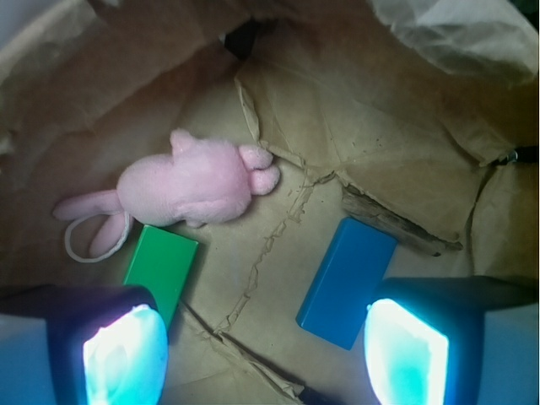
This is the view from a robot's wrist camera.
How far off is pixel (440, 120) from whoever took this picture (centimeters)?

About 14.8 cm.

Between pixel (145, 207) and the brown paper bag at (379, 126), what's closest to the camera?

Pixel (145, 207).

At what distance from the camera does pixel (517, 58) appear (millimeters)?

About 63 mm.

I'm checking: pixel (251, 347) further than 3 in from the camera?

Yes.

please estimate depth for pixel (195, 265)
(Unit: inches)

About 6.2 in.

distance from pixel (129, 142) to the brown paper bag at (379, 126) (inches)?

About 5.4 in.

